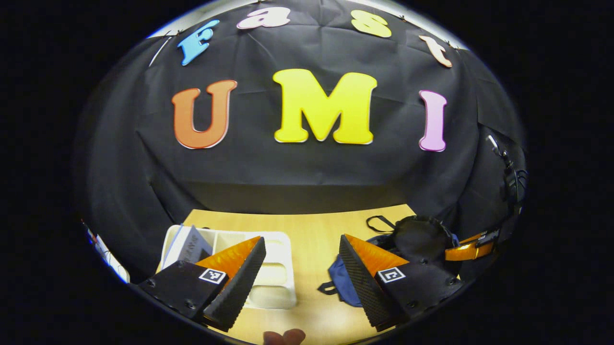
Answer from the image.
* **more distant: the book at [187, 244] or the bag at [343, 282]:** The bag
* **closer to viewer point [196, 107] vs the bookshelf at [280, 282]:** The bookshelf at [280, 282]
* **distance from camera to point [202, 158]:** 47.2 centimetres
* **which farther point [354, 73] or point [320, 194]:** Point [320, 194]
* **camera-to-point [184, 139] distance:** 42.2 centimetres
